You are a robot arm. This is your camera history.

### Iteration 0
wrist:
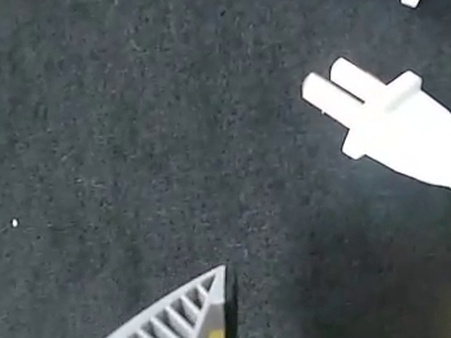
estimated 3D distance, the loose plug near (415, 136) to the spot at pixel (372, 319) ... 1.7 in.

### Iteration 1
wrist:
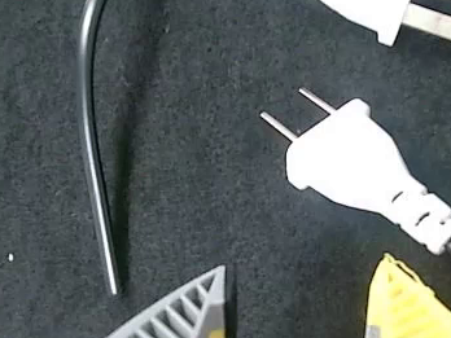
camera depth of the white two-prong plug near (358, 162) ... 4.9 in.
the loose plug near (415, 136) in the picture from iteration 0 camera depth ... 4.7 in.
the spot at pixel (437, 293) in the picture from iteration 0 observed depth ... 5.1 in.
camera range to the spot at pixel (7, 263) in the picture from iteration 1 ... 7.1 in.
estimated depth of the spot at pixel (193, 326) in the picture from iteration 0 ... 4.0 in.
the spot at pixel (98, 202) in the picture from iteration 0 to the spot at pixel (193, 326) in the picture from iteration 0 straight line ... 2.9 in.
